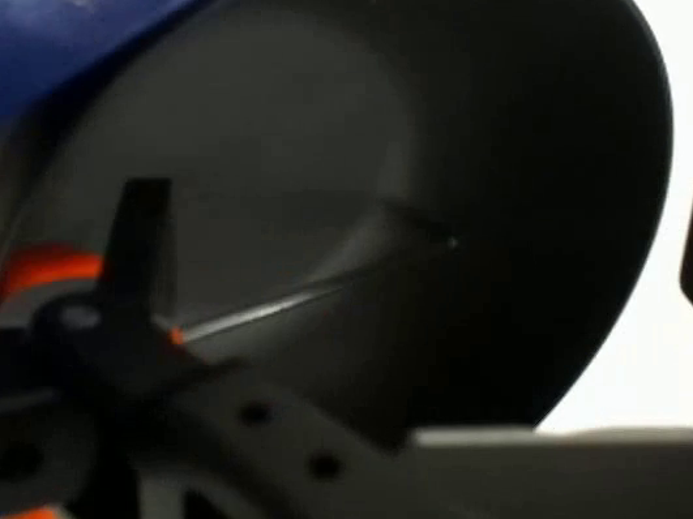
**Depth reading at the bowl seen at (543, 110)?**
I'd estimate 21.9 centimeters.

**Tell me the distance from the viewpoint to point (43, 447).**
That's 10.3 centimeters.

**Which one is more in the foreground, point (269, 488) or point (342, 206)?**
Point (269, 488) is nearer.

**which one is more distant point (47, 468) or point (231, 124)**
Point (231, 124) sits farther back.

